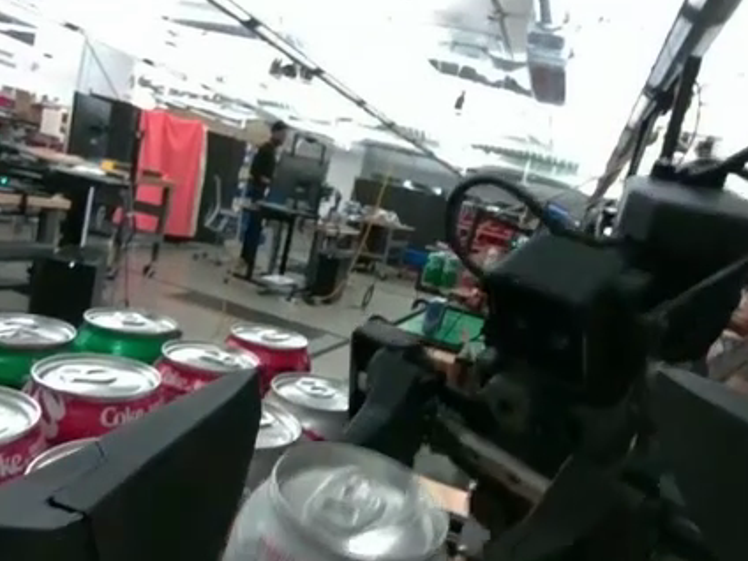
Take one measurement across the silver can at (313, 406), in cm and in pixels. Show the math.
True span ~ 3.3 cm
Edge pixels: (284, 406), (348, 406)
Apparent span = 348 - 284 = 64 px
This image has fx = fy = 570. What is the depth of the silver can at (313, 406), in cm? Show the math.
Distance = focal length * true span / apparent span = 570 * 3.3 / 64 = 29.4 cm
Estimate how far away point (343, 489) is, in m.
0.16
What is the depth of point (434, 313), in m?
2.06
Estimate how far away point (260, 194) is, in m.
5.31
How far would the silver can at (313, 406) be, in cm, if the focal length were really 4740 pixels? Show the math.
Distance = focal length * true span / apparent span = 4740 * 3.3 / 64 = 244.4 cm
